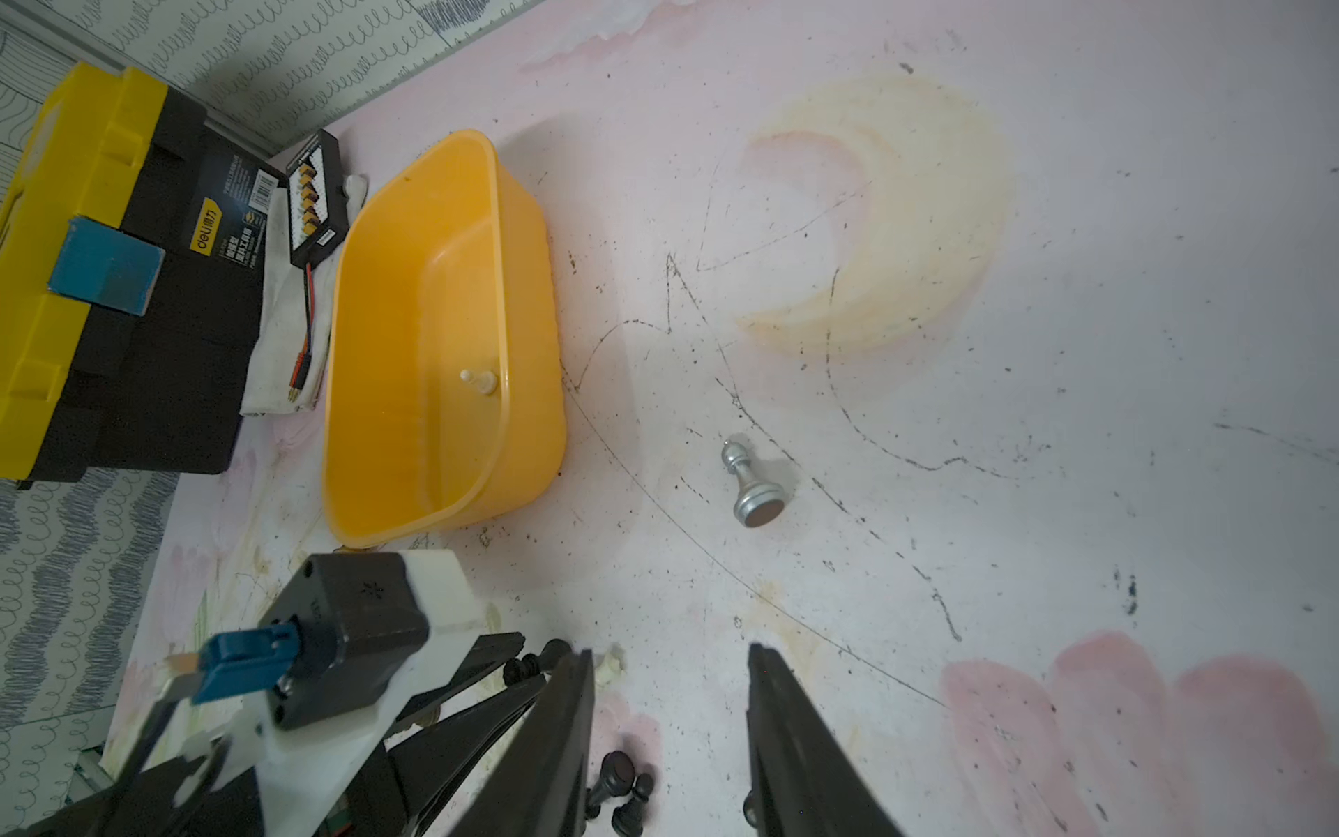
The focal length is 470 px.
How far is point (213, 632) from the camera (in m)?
0.453
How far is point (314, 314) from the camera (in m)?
0.482
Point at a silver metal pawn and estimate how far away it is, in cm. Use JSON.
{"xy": [760, 503], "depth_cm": 21.0}
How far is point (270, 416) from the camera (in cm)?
49.3
